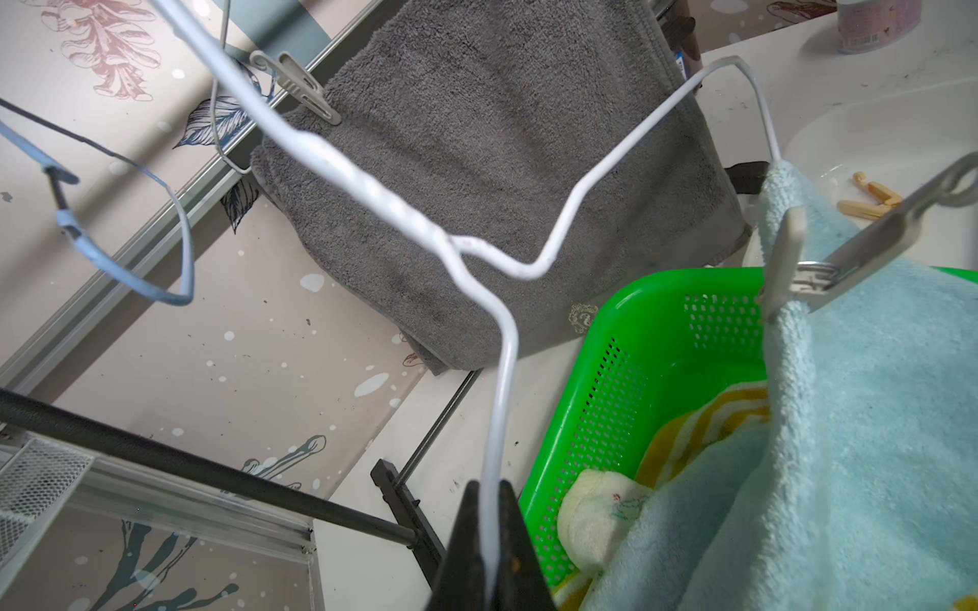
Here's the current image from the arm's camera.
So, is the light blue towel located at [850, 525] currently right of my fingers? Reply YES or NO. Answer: YES
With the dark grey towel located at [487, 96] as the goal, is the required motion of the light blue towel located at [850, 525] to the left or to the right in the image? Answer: Left
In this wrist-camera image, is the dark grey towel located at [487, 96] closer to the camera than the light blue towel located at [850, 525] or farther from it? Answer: Farther
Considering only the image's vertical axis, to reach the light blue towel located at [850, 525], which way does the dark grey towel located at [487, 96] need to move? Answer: Down
